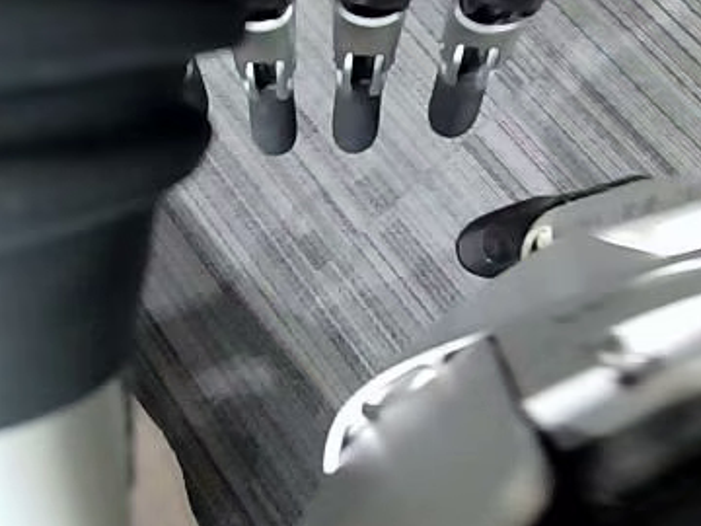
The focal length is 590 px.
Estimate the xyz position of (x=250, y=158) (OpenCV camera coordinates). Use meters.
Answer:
(-0.110, -0.114, 0.631)

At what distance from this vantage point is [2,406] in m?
0.066

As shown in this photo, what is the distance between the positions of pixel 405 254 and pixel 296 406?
0.197 meters

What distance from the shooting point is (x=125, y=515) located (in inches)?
3.48

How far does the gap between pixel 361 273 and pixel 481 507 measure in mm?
471

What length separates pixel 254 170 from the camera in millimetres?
631

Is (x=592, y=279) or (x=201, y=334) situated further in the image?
(x=201, y=334)

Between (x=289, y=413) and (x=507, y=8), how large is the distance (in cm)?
55.6

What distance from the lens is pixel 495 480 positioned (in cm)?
15.4

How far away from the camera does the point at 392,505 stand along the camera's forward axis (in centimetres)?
15.9

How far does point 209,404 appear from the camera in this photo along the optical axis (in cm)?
63.9

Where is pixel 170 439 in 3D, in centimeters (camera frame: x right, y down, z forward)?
(-19.9, 19.4, 64.4)

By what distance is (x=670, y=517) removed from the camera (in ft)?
0.514

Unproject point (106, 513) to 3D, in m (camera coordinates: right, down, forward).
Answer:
(-0.035, 0.036, 0.083)

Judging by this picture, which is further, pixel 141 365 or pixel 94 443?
pixel 141 365

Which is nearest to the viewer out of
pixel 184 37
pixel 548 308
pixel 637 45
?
pixel 184 37

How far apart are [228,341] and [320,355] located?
0.101 meters

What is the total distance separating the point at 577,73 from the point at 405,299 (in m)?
0.270

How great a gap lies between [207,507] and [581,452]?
22.39 inches

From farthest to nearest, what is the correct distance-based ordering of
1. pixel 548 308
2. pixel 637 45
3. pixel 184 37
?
pixel 637 45 > pixel 548 308 > pixel 184 37

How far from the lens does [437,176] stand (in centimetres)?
60.3

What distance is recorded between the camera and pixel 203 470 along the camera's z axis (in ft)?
2.106

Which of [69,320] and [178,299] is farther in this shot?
[178,299]
